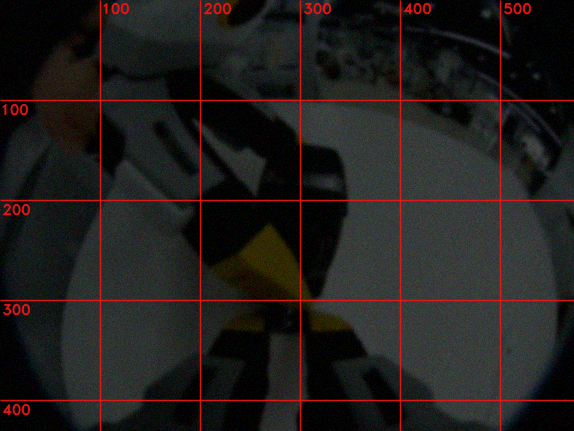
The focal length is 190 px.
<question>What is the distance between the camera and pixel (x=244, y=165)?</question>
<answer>21.5 cm</answer>
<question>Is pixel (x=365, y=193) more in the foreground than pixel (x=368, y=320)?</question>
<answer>no</answer>
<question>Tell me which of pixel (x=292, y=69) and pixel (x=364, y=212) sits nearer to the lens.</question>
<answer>pixel (x=364, y=212)</answer>
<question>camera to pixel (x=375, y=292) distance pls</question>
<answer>13.3 cm</answer>
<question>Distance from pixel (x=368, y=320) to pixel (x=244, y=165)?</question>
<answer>20.4 cm</answer>
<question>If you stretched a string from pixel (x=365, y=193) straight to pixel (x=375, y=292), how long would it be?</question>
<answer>10.6 cm</answer>
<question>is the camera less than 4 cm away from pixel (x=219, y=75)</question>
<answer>no</answer>
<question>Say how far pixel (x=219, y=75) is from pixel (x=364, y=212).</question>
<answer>17.0 cm</answer>
